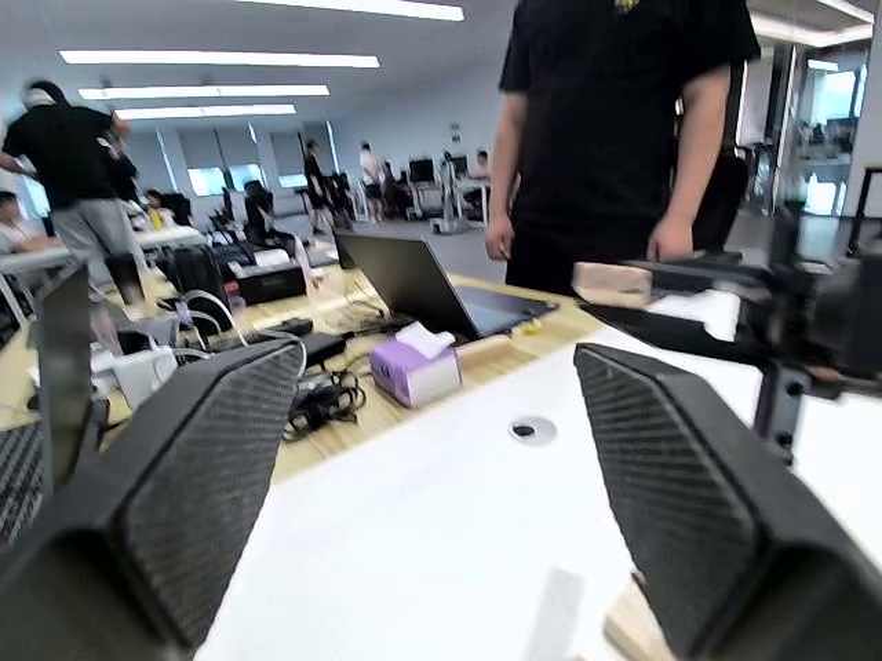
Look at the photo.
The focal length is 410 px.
Please work out how wide the tissue box near (418,379) is. Measure in meters. Return JSON.
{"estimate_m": 0.084}
The tissue box near (418,379) — how long is it in meters? Return JSON.
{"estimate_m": 0.149}
